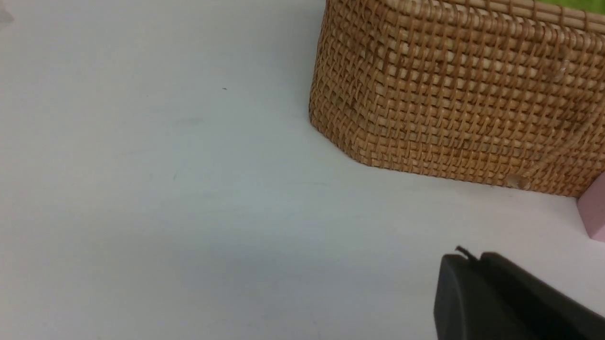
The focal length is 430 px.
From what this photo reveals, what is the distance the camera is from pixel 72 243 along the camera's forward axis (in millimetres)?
236

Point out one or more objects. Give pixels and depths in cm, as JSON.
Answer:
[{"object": "table", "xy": [164, 189], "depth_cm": 27.5}, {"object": "basket", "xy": [455, 94], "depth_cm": 26.8}]

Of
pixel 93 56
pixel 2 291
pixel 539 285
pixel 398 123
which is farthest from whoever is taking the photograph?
pixel 93 56

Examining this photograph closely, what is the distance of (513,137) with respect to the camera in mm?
287

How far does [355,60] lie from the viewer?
0.273 meters

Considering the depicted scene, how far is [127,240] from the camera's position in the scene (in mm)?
244

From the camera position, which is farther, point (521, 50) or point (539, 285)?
point (521, 50)

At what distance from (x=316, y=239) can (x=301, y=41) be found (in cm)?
24.9

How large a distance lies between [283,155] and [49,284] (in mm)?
163

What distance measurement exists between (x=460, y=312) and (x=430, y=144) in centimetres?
21.8

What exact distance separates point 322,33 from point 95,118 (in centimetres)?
17.2

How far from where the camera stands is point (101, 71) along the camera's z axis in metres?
0.353

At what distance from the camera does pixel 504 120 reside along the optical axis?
0.279 m

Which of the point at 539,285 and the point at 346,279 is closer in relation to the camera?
the point at 539,285

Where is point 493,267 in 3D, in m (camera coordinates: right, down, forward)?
(0.046, 0.024, 0.103)

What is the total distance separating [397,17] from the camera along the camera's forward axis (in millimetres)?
238

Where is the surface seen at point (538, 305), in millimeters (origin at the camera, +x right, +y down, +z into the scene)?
(48, 28, 87)

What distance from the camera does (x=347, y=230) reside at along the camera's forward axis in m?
0.273
